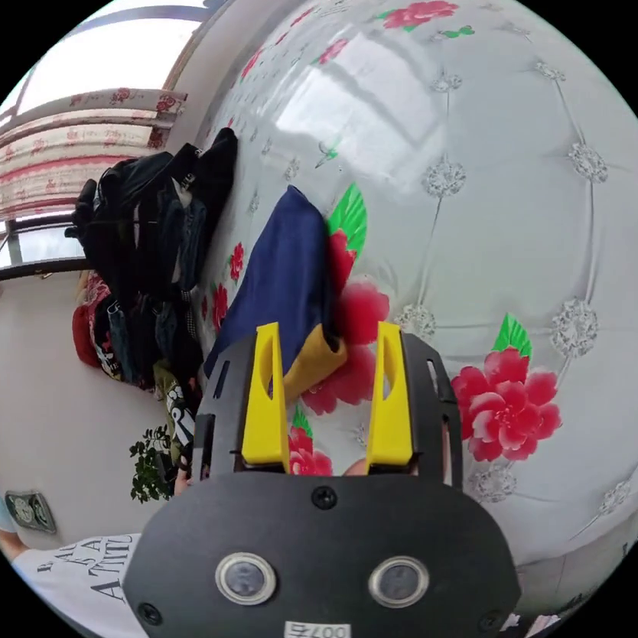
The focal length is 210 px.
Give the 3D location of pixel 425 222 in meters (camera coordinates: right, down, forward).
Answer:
(0.082, -0.074, 0.144)

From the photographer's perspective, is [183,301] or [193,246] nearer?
[193,246]

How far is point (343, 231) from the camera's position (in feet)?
0.68

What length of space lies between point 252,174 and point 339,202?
305mm

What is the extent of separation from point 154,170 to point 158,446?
1.21m

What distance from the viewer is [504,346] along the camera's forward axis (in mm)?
106

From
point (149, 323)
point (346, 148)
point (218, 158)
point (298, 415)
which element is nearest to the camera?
point (346, 148)

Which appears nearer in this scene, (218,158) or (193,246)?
(218,158)

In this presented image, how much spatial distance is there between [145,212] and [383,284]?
1.934 ft

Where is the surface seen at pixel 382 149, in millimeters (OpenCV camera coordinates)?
(61, -166, 167)

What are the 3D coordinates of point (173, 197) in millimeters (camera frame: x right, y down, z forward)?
(-359, -305, 411)

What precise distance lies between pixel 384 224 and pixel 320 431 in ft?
0.77

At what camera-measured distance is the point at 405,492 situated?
0.04m

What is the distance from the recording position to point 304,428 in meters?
0.26

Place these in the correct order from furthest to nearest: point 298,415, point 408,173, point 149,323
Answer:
1. point 149,323
2. point 298,415
3. point 408,173

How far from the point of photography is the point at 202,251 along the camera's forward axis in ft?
2.07

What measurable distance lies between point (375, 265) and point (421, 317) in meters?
0.06

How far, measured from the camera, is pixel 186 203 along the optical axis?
1.477ft

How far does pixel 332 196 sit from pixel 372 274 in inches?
4.23

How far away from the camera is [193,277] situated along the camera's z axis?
2.255 feet

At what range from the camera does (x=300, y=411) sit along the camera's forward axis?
0.876 feet

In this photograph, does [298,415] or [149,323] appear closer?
[298,415]

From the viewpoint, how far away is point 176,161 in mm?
386
